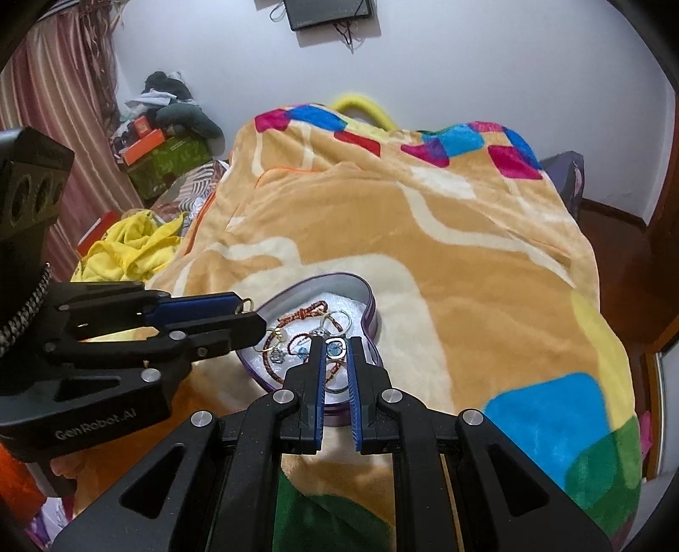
Q: Along the viewing direction, how far away is point (302, 347)? No need to be exact. Use a full sentence.
A: In this image, the depth of point (302, 347) is roughly 16 centimetres.
Q: In terms of distance from the camera, does point (121, 237) exceed point (199, 322)? Yes or no?
A: yes
Q: How distant is point (148, 313) from point (302, 347)? No need to be exact. Tell me briefly.
A: Straight-line distance, point (302, 347) to point (148, 313): 10 centimetres.
